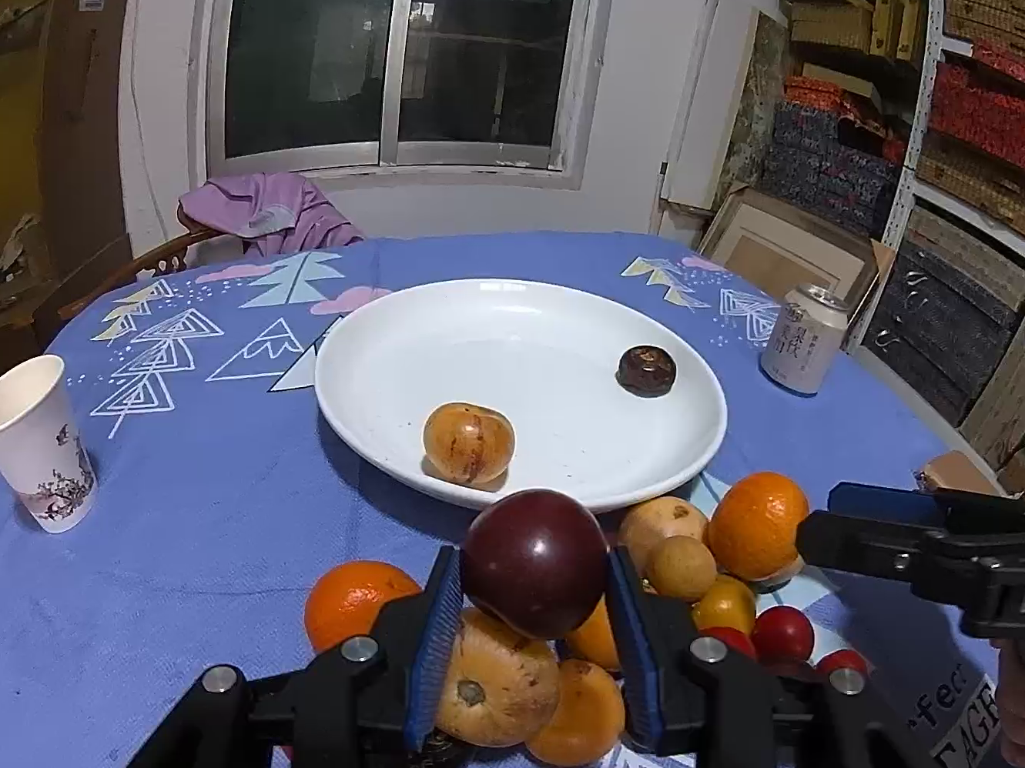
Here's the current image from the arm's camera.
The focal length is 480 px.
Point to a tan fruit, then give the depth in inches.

(467, 442), 8.2 in

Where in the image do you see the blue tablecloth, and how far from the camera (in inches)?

(153, 538), 7.3 in

